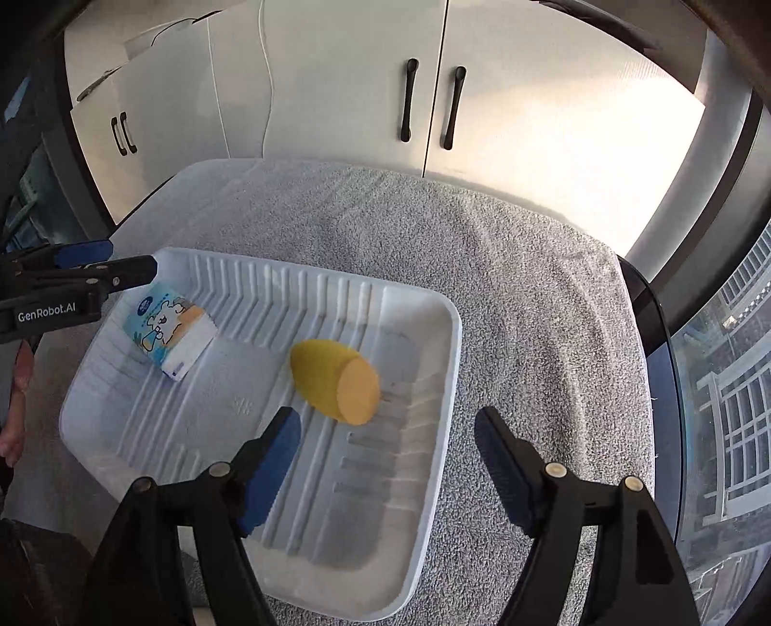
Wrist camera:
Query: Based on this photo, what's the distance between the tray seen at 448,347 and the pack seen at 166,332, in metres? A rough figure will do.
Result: about 0.19 metres
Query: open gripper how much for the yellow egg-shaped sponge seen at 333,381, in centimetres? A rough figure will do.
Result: about 4 centimetres
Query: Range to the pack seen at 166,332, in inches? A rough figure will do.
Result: about 6 inches
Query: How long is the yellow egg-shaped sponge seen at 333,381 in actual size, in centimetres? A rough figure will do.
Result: about 6 centimetres
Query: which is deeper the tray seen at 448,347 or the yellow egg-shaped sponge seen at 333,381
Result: the tray
